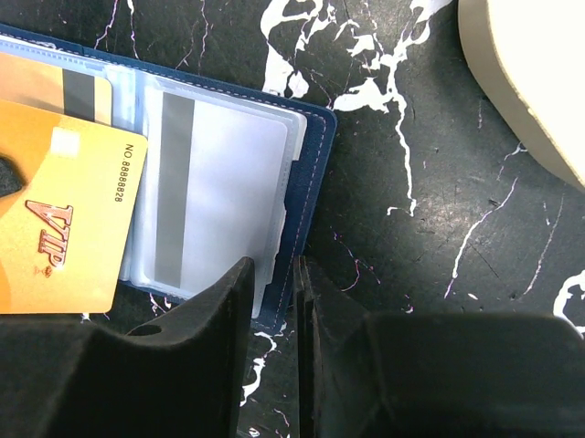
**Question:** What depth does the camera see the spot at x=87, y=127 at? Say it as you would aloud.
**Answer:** thirteen centimetres

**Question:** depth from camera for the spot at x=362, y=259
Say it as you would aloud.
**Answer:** fifteen centimetres

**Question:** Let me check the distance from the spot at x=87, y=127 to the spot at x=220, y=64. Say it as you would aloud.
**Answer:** five centimetres

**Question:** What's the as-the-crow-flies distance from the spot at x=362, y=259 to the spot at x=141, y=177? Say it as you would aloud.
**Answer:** ten centimetres

